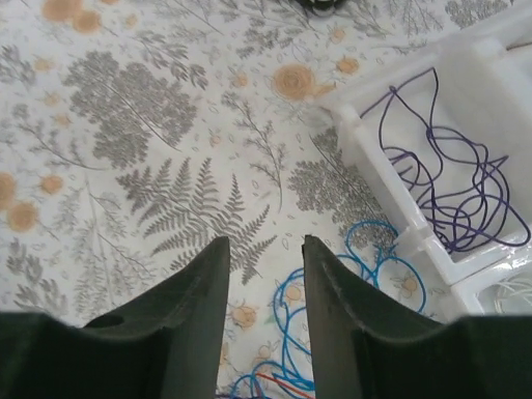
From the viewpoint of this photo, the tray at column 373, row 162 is 28.1 centimeters away.
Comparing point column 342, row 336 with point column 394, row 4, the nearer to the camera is point column 342, row 336.
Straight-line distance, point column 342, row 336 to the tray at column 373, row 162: 22.0 centimeters.
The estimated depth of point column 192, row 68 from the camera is 40.7 centimeters.
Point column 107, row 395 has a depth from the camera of 5.1 centimeters.
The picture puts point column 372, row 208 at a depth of 34.8 centimeters.
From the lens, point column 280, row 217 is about 35.4 centimeters away.
